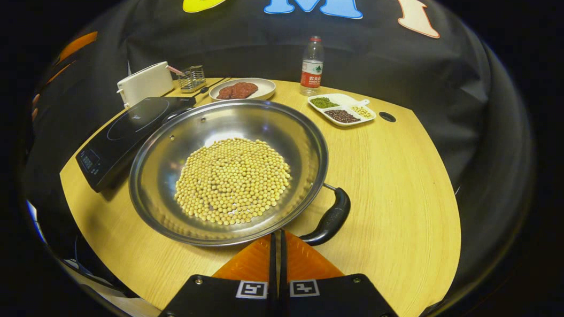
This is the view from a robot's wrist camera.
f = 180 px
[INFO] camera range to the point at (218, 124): 0.294 metres.
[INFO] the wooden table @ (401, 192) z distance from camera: 0.237 metres.
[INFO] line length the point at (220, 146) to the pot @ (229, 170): 0.065 metres.
